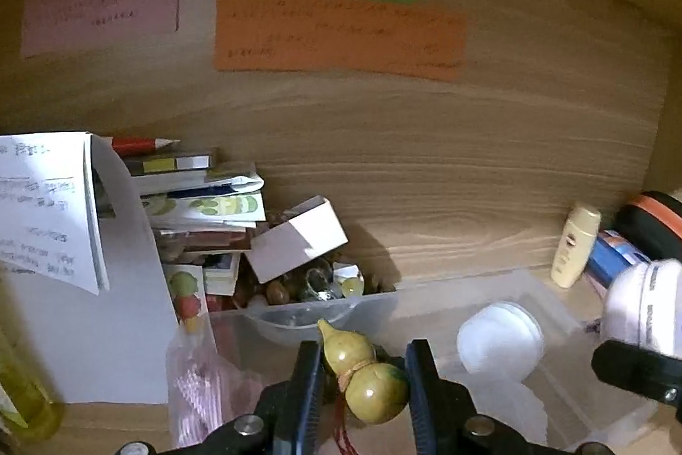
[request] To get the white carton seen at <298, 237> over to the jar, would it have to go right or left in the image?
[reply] right
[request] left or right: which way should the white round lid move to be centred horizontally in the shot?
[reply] left
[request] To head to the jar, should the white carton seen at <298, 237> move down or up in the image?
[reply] down
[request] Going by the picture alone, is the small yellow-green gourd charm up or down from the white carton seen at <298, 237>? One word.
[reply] down
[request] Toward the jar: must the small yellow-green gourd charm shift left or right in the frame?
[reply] right
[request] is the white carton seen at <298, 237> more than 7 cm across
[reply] no
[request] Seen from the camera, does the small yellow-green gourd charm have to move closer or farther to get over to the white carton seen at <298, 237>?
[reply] farther
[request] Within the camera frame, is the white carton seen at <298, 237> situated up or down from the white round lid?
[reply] up
